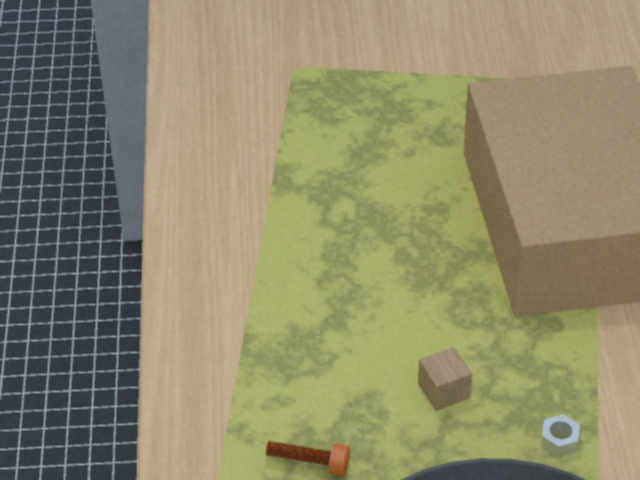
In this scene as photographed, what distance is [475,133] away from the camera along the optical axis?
1381 millimetres

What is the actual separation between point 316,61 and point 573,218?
358mm

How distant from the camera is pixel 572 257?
4.174 ft

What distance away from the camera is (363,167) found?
1.435 meters

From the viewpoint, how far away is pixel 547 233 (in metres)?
1.264

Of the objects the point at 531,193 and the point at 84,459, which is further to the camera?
the point at 84,459

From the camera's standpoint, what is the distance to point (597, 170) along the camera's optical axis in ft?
4.302

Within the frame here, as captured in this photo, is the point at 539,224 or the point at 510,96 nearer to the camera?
the point at 539,224

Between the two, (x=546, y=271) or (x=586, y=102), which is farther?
(x=586, y=102)

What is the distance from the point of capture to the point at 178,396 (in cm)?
126.2

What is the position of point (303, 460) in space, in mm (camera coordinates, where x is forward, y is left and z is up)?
(1204, 12, -158)

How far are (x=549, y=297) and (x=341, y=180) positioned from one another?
0.222 metres

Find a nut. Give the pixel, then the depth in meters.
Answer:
(560, 427), 1.227 meters

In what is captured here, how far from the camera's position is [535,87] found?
1.382m

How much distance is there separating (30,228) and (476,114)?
136.4cm

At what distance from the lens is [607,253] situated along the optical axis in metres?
1.275

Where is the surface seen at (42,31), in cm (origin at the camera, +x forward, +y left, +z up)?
(294.4, 48.6, 36.5)

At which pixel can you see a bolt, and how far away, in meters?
(313, 455), 1.202 meters

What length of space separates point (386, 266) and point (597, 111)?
212 millimetres
